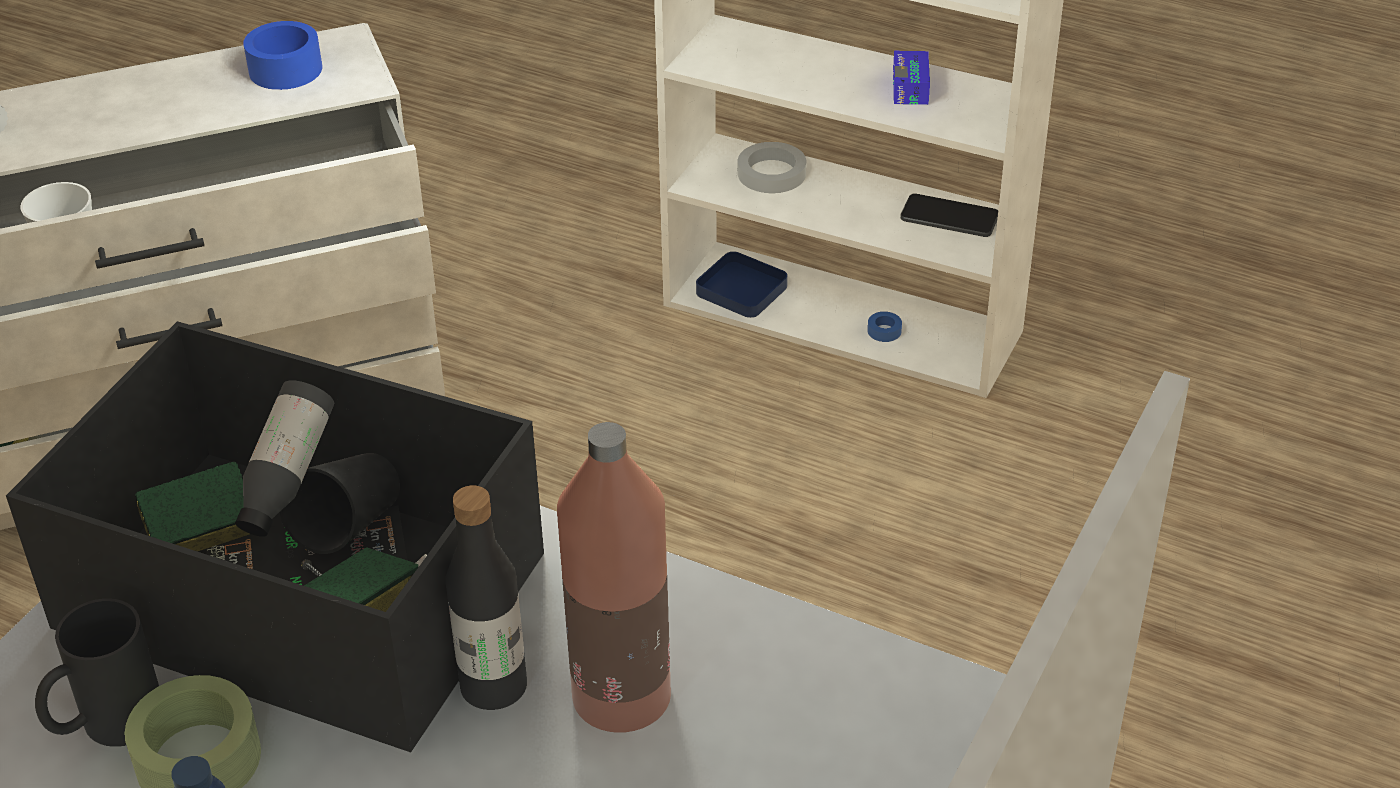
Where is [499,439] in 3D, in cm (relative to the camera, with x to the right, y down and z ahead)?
(-18.3, 4.2, 181.3)

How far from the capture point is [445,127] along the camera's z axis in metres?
3.713

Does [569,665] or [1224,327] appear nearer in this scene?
[569,665]

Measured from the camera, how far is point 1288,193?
3522 millimetres

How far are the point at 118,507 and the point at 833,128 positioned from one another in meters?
2.074

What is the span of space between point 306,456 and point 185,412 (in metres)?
0.231

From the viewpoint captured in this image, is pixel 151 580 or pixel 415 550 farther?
pixel 415 550

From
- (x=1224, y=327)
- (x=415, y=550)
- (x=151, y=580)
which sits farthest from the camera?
(x=1224, y=327)

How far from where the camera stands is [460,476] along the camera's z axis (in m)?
1.868

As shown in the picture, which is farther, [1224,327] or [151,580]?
[1224,327]

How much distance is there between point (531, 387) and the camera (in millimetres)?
3148

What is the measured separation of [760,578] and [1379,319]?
1.176 meters

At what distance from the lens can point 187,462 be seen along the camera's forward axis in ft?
6.470

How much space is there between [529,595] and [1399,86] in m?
2.554

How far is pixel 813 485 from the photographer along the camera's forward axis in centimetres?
297.1

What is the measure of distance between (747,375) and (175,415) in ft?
4.484

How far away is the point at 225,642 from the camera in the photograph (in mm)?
1728

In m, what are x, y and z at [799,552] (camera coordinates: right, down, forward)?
(0.144, 0.229, 2.866)

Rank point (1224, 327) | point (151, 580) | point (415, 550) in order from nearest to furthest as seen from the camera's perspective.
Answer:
point (151, 580)
point (415, 550)
point (1224, 327)

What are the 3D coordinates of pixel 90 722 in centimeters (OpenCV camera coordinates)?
(-52.6, 28.4, 171.4)

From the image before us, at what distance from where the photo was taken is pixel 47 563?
1.765 meters

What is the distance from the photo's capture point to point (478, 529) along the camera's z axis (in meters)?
1.630

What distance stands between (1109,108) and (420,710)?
7.874 ft
